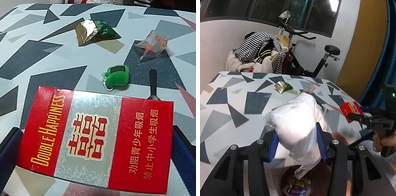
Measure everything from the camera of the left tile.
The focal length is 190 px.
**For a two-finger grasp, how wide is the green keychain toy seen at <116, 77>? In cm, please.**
4.3 centimetres

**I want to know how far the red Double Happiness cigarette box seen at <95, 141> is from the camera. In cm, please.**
9.7 centimetres

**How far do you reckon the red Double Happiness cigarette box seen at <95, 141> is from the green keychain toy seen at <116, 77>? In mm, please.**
200 millimetres

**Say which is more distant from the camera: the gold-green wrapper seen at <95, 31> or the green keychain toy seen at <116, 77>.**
the gold-green wrapper

